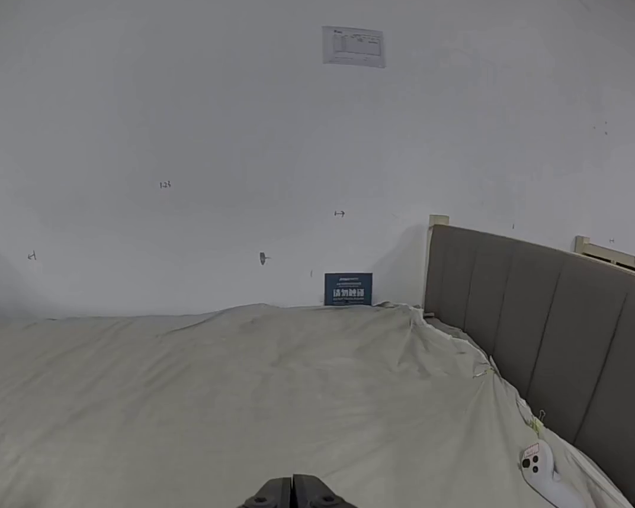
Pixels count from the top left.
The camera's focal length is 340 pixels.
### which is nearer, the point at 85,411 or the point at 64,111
point at 85,411

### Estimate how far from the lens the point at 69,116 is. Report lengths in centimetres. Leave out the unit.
102.7

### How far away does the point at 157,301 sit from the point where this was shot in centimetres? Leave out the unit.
116.7

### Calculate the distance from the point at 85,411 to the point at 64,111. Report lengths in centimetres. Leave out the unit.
116.3

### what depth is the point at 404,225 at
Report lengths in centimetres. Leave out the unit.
123.1

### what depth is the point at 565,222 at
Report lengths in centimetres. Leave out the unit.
130.0

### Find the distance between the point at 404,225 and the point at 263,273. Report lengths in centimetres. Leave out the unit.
54.7

